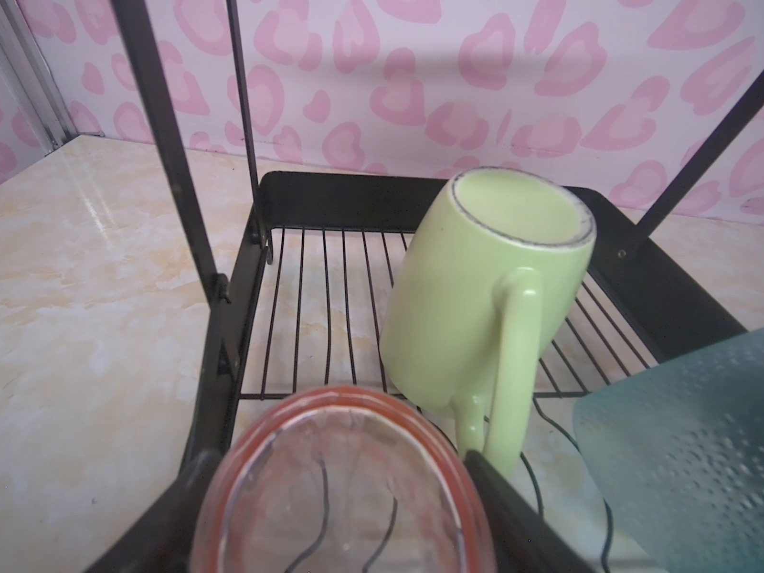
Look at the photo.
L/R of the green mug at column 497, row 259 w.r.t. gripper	right
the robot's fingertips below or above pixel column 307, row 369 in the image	below
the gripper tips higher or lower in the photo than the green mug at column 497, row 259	lower
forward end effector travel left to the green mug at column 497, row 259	4.7 centimetres
